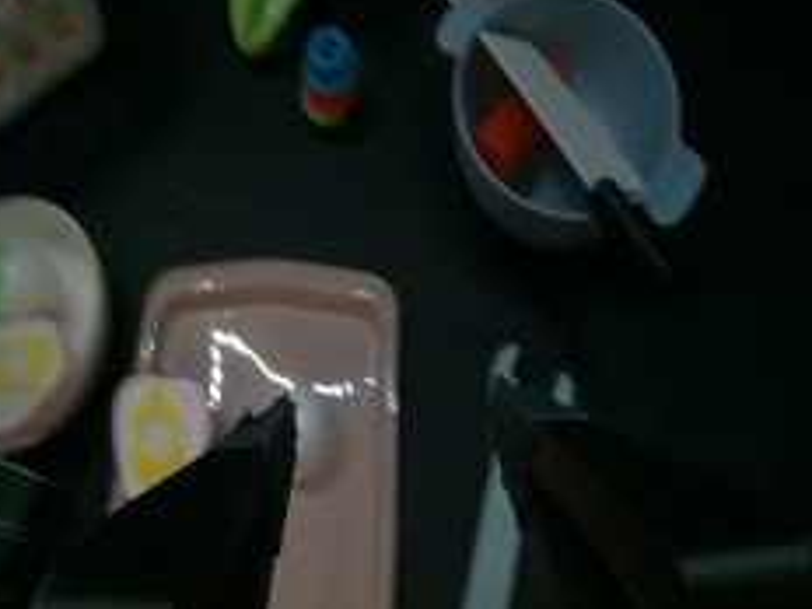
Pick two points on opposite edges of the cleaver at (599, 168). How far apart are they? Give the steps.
True span ≈ 15.3 cm
Edges: (516, 39), (670, 277)
Apparent span = √((670 - 516)² + (277 - 39)²) = 283 px
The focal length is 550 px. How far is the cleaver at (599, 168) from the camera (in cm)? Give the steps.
Depth = focal length · true span / apparent span = 550 · 15.3 / 283 = 29.7 cm
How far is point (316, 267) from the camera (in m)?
0.346
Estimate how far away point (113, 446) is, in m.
0.336
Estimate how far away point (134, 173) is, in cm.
39.4
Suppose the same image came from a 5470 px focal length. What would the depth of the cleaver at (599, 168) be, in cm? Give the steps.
Depth = focal length · true span / apparent span = 5470 · 15.3 / 283 = 295.7 cm
